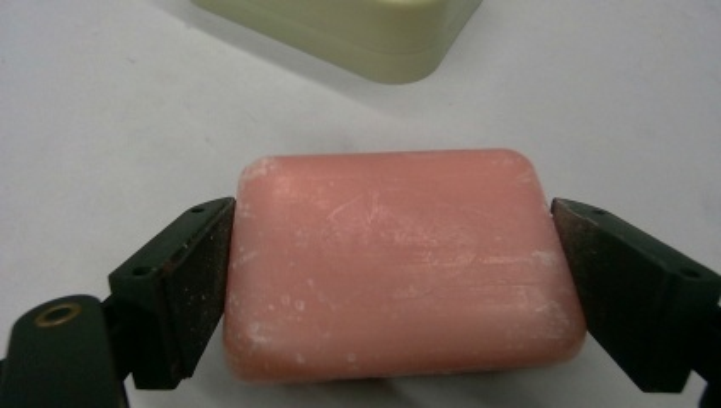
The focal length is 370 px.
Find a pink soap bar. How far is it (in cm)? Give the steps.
Pixel: (398, 277)
Endpoints: (231, 271), (564, 259)
Span in the image = √((564 - 231)² + (271 - 259)²) = 333 px
Physical span ≈ 6.9 cm
Distance = focal length × physical span / span in the image = 370 × 6.9 / 333 = 7.7 cm
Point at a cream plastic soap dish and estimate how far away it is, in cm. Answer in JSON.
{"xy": [386, 38], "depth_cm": 13.1}
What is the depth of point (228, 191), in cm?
12.0
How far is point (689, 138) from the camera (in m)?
0.13
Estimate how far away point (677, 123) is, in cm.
13.7
